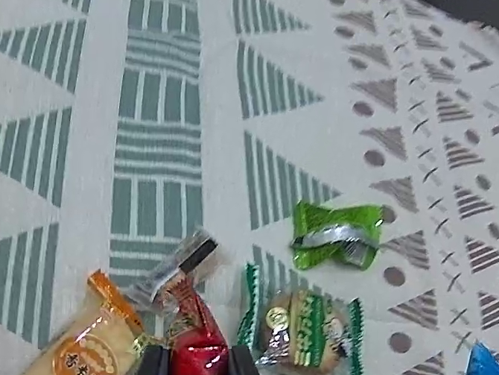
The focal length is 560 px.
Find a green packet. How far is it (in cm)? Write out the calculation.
Location: (335, 236)
Edges: (293, 234), (379, 239)
Apparent span = sqrt((379 - 293)**2 + (239 - 234)**2) = 86 px
Real span ~ 5.5 cm
Distance = focal length * real span / apparent span = 560 * 5.5 / 86 = 35.8 cm
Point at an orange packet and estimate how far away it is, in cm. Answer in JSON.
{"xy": [86, 351], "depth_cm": 24.6}
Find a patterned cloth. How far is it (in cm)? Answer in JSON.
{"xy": [129, 42], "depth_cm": 37.3}
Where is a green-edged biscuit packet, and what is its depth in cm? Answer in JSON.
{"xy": [301, 329], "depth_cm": 29.7}
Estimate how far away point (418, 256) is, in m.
0.38
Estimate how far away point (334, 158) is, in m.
0.39
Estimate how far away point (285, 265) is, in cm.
33.4
